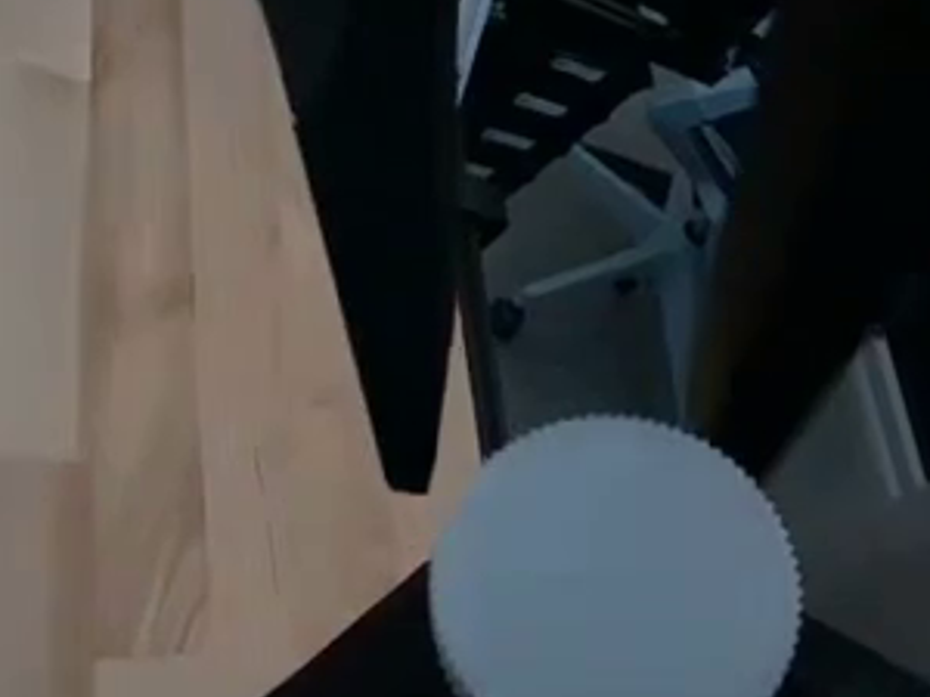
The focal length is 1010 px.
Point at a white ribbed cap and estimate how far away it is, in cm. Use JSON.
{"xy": [615, 559], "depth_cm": 7.3}
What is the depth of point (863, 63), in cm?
7.5
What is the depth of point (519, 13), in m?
0.696
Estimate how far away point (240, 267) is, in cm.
48.2
